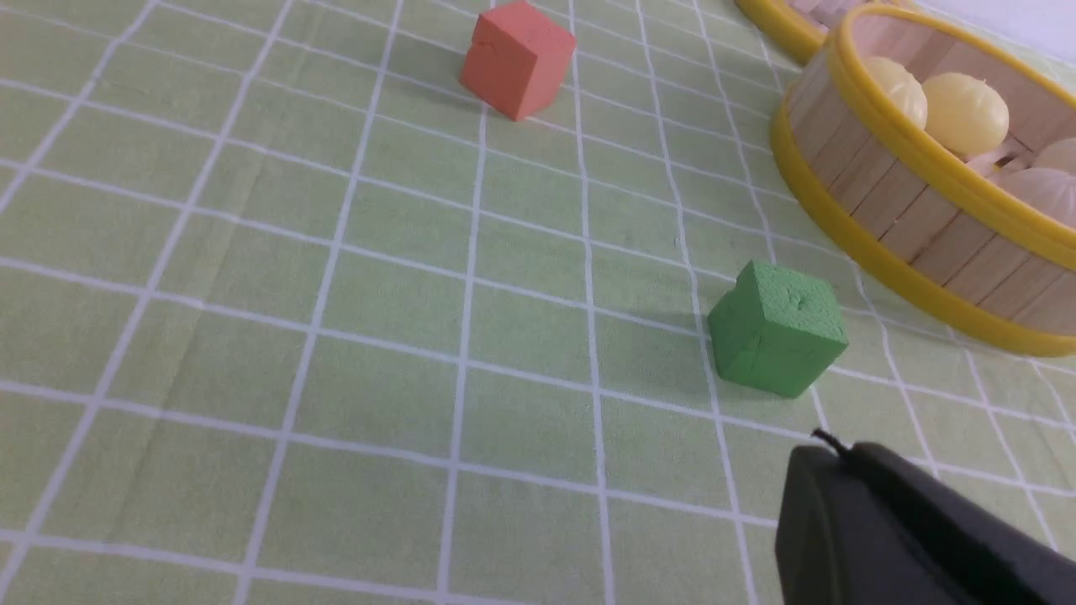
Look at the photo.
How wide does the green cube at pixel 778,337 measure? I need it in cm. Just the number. 5.1
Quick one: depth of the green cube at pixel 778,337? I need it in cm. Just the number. 27.2
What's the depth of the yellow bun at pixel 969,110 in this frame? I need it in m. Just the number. 0.435
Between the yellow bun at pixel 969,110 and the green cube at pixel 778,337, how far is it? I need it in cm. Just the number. 25.9
